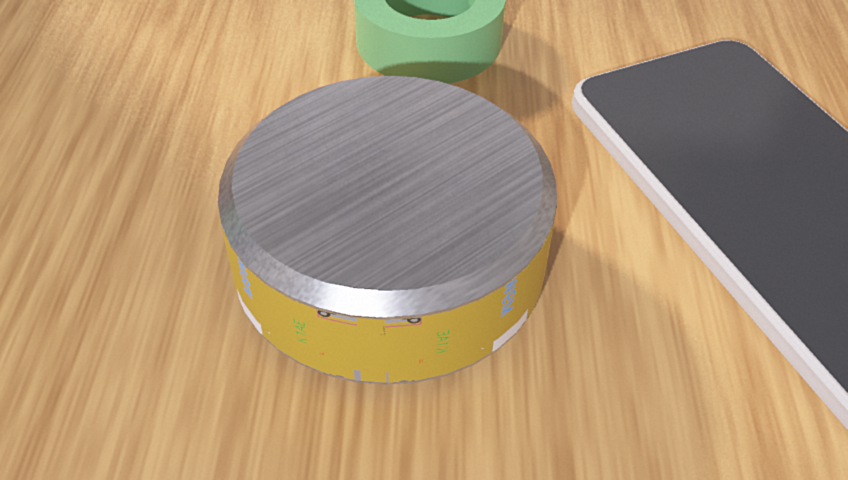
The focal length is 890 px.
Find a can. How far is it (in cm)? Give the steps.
Position in the image: (388, 228)
Endpoints: (222, 230), (552, 230)
Apparent size = 552 − 222 = 330 px
Actual size ≈ 7.9 cm
Distance from the camera = focal length × actual size / apparent size = 890 × 7.9 / 330 = 21.3 cm
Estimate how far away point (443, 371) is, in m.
0.215
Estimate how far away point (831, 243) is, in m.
0.243
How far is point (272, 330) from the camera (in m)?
0.216
